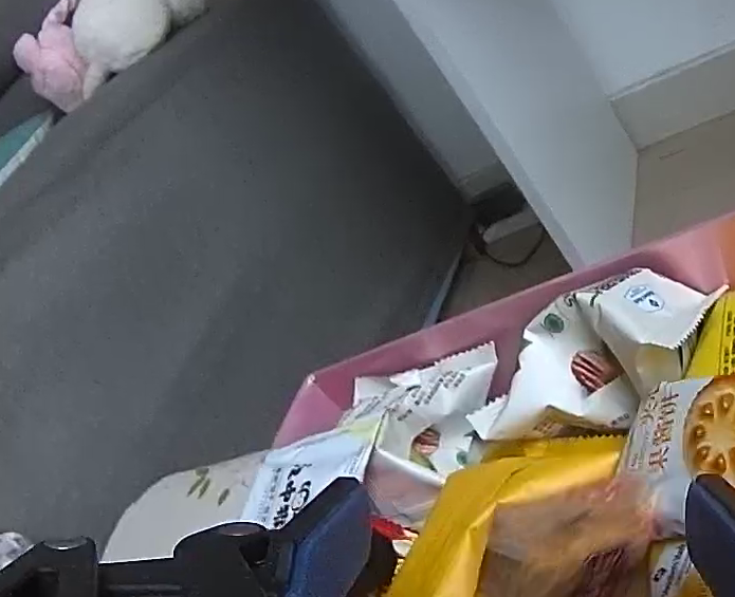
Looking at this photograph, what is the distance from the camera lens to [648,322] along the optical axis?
21.1 cm

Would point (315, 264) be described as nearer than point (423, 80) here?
Yes

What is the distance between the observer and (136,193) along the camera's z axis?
0.703 meters

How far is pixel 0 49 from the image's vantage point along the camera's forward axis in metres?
1.002

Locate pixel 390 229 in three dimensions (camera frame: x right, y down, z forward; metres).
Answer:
(0.029, -0.086, 0.995)

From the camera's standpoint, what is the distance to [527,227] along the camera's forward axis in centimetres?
112.3

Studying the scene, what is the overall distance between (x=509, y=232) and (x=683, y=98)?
321 mm

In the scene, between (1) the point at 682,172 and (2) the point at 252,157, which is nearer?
(2) the point at 252,157

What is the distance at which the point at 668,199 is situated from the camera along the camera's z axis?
0.965 meters

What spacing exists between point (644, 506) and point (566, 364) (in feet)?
0.228

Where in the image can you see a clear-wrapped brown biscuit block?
(561,524)

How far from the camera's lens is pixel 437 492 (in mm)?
267

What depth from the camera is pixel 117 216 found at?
681mm

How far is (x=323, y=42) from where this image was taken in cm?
99.6

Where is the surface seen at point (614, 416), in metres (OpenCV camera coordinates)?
(0.075, 0.037, 0.231)

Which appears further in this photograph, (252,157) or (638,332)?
(252,157)

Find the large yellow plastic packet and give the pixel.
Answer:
(444, 588)

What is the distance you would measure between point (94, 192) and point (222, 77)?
23.2 cm

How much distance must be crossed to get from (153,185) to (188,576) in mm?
664
